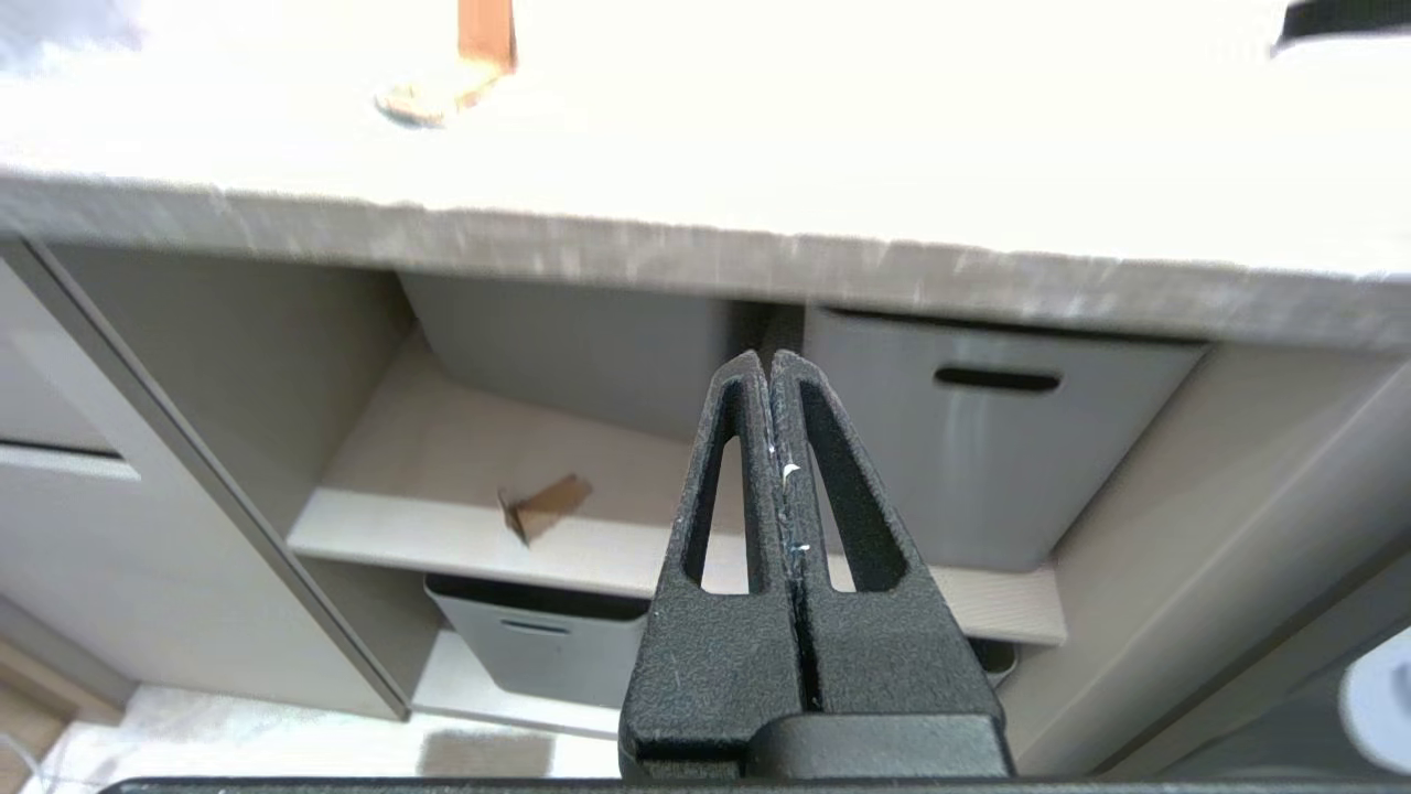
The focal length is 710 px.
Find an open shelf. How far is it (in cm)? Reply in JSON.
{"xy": [464, 542], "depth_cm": 66.9}
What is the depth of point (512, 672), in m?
0.89
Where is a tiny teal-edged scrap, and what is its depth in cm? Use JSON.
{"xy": [541, 507], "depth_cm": 69.3}
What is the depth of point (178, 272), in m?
0.52
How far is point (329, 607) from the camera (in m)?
0.74
